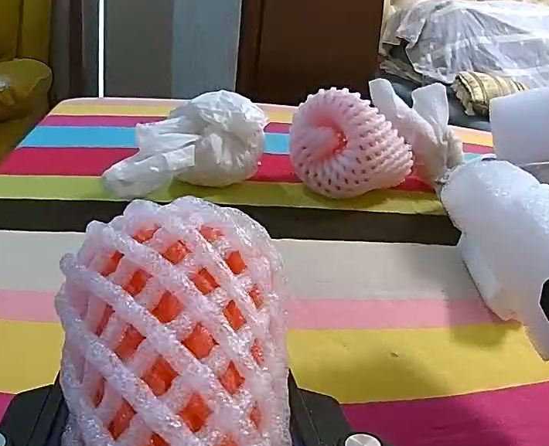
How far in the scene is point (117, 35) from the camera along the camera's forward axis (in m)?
1.456

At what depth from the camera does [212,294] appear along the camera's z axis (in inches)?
3.46

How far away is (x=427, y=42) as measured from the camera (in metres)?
1.720

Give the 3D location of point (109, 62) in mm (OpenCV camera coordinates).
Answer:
(-545, -558, 1495)

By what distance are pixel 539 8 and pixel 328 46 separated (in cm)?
177.4

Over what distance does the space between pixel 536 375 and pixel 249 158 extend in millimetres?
240

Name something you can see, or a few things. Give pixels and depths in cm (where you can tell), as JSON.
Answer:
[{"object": "pink foam fruit net", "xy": [172, 362]}, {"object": "bed", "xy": [496, 36], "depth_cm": 172.5}, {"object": "white plastic bag", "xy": [195, 148], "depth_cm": 32.2}]

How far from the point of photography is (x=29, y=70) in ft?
3.338

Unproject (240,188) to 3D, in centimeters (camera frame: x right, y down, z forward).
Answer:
(-2.5, -2.5, 35.2)

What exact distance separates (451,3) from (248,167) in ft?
5.812

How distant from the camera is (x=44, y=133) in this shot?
0.430 metres

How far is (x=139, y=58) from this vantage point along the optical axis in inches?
59.59

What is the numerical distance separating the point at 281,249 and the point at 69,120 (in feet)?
1.032

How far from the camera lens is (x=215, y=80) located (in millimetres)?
1036

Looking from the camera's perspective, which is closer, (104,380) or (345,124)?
(104,380)

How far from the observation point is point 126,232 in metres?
0.095
